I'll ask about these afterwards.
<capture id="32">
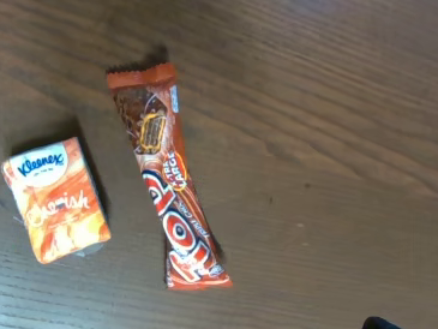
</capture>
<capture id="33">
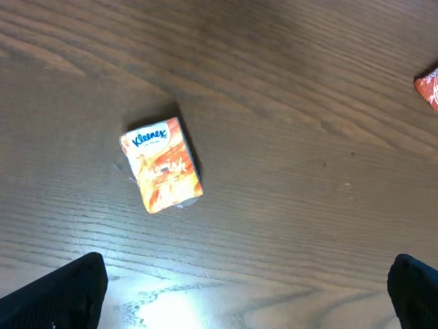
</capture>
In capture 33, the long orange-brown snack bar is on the right.
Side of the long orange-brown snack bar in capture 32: left.
